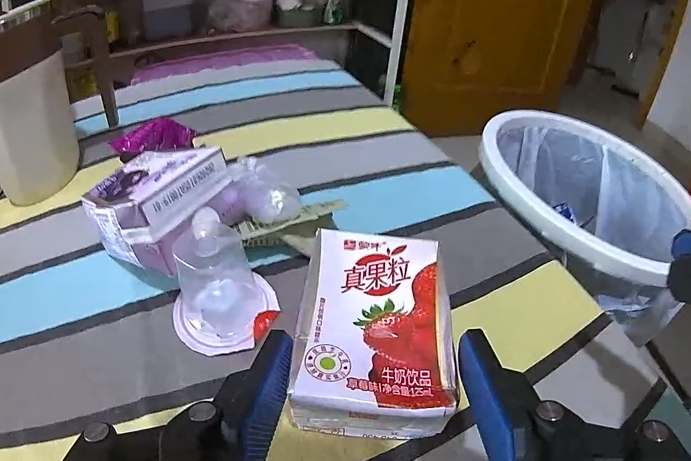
Prompt: Please work out how wide the white-and-red strawberry milk carton seen at [378, 332] is.
(A) 0.051 m
(B) 0.095 m
Response: A

Prompt: Depth estimate for the white-and-red strawberry milk carton seen at [378, 332], please.
(A) 0.067 m
(B) 0.120 m
(C) 0.217 m
(D) 0.037 m
Response: B

